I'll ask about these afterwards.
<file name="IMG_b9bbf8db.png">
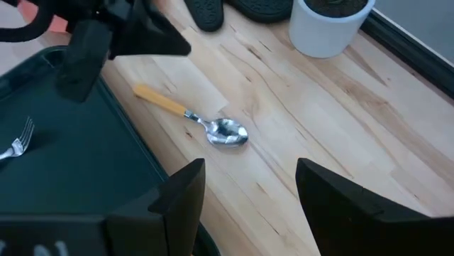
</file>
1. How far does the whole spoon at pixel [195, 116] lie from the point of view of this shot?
approximately 32.8 cm
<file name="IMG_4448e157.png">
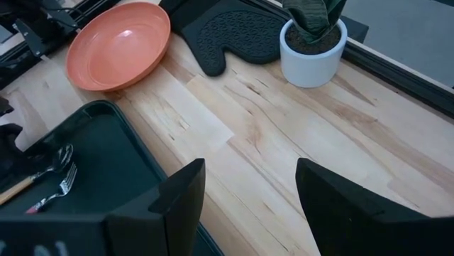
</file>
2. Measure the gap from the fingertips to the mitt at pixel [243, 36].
approximately 40.6 cm
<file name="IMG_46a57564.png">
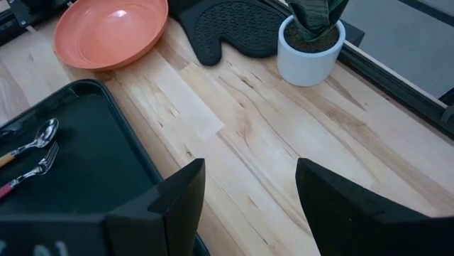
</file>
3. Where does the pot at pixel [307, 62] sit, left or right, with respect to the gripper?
right
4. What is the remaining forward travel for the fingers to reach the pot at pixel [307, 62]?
approximately 25.7 cm
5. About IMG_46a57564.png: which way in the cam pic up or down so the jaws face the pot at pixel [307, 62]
up
